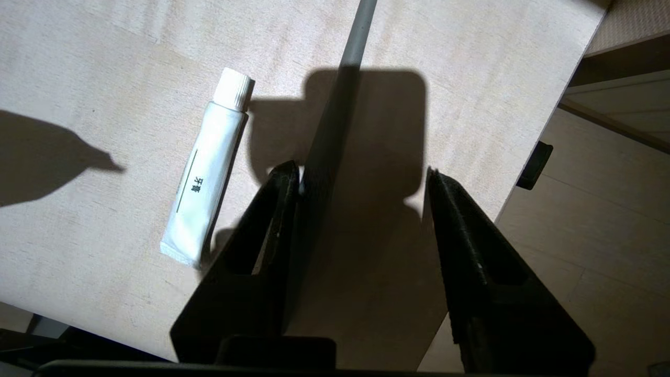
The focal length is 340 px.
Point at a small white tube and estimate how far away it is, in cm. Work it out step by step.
Position in the image: (207, 173)
Opposite edges: (179, 261), (239, 72)
Apparent size = √((239 - 179)² + (261 - 72)²) = 198 px
Actual size ≈ 7.3 cm
Distance = focal length · actual size / apparent size = 340 · 7.3 / 198 = 12.5 cm
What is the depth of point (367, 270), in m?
0.14
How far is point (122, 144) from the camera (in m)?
0.12
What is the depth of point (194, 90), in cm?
12.0
